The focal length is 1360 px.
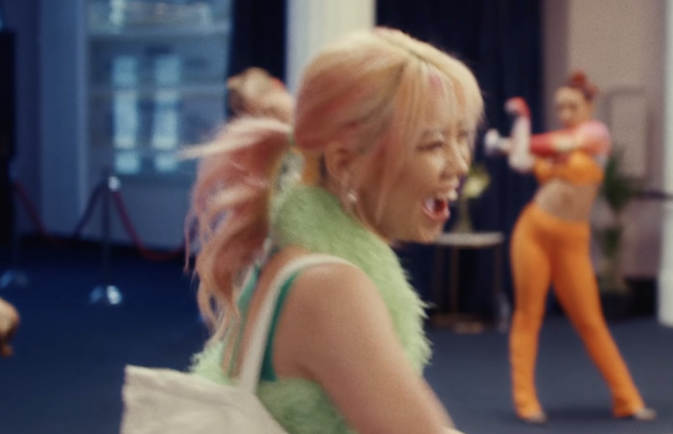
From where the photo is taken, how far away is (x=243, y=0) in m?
9.36

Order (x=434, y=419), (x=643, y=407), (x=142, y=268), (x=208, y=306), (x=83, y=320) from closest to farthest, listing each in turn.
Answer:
1. (x=434, y=419)
2. (x=208, y=306)
3. (x=643, y=407)
4. (x=83, y=320)
5. (x=142, y=268)

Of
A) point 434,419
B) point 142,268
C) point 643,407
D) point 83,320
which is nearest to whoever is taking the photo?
point 434,419

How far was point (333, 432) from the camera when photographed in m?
1.52

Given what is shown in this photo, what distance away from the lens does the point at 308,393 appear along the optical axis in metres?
1.50

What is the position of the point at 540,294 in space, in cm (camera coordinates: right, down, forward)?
(94, 36, 627)

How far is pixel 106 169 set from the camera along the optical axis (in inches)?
438

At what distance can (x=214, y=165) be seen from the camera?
166 cm

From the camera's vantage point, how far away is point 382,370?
4.68 ft

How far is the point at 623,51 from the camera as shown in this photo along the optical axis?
9.40 meters

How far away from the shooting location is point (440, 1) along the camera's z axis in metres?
9.23

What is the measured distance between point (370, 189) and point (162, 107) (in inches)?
434

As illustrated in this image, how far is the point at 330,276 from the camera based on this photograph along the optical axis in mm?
1458

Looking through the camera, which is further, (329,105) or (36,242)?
(36,242)

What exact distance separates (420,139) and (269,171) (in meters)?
0.22

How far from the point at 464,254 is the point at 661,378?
2.29 meters

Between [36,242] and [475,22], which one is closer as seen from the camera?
[475,22]

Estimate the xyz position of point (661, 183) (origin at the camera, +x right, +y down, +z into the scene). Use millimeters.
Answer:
(2263, -235, 9382)

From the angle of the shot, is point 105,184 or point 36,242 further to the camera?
point 36,242

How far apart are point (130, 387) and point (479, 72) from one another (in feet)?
25.6

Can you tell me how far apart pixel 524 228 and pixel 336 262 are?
16.2 ft

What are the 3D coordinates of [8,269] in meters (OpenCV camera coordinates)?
(-2.52, 0.41, 10.78)

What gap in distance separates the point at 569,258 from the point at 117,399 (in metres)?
2.27
